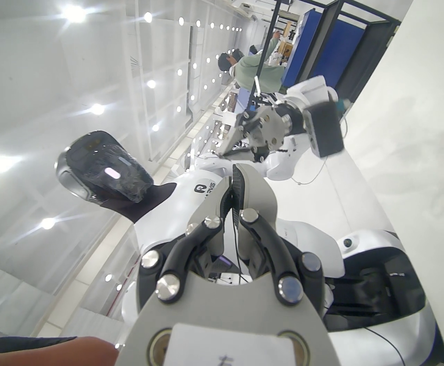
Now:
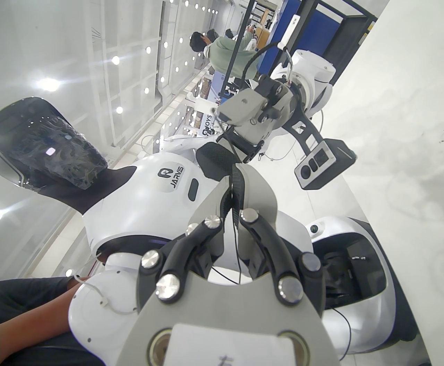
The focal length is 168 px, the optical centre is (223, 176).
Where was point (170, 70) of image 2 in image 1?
[199, 89]
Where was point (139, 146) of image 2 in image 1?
[173, 160]
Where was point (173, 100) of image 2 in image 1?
[203, 116]
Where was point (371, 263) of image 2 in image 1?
[410, 280]
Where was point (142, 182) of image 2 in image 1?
[181, 196]
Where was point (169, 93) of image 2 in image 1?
[199, 109]
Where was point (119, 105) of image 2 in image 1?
[155, 123]
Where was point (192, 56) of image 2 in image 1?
[219, 73]
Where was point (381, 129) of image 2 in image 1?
[407, 141]
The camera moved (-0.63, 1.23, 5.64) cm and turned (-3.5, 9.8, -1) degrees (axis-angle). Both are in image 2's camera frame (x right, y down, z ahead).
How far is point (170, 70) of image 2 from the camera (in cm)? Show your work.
In image 1: (199, 89)
Lens distortion: small
Without the rotation = (199, 89) rotated by (3.5, -9.8, 1) degrees = (169, 71)
Shift in x = 169 - 170 = -1 px, too small to triangulate
Depth by eye ≈ 587.8 cm
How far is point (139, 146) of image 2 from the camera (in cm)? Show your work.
In image 1: (173, 160)
Lens distortion: small
Without the rotation = (173, 160) rotated by (3.5, -9.8, 1) degrees = (140, 147)
Shift in x = 140 - 139 = 1 px, too small to triangulate
Depth by eye ≈ 526.5 cm
